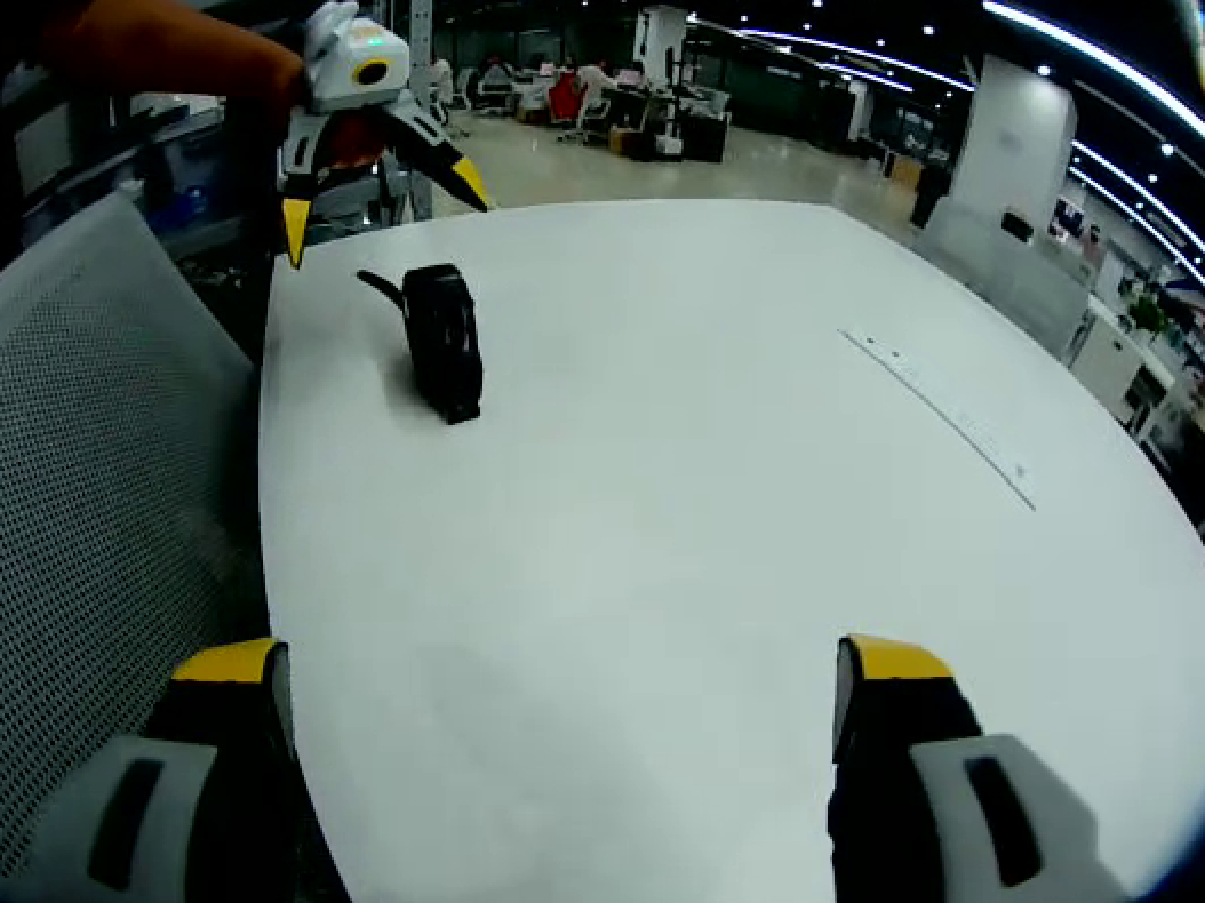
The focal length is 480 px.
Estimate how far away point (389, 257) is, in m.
0.54
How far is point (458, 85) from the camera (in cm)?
510.3
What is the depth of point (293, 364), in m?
0.37
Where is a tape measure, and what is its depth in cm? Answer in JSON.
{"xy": [447, 339], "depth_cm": 31.0}
